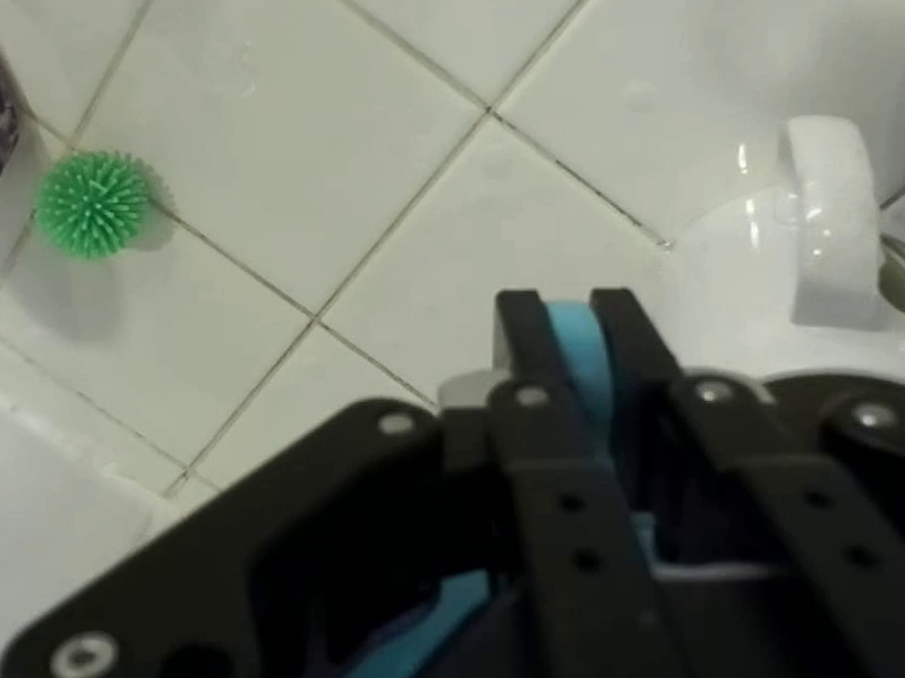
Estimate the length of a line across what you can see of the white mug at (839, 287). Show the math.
True span ≈ 5.5 cm
Opposite edges: (823, 372), (866, 149)
Span in the image = √((866 − 823)² + (372 − 149)²) = 227 px
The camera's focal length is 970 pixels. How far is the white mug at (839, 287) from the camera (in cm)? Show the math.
Depth = focal length × true span / span in the image = 970 × 5.5 / 227 = 23.5 cm
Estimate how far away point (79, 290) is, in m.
0.397
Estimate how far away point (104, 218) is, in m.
0.340
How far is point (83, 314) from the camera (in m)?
0.403
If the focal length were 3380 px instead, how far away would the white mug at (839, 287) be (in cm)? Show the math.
Depth = focal length × true span / span in the image = 3380 × 5.5 / 227 = 81.9 cm
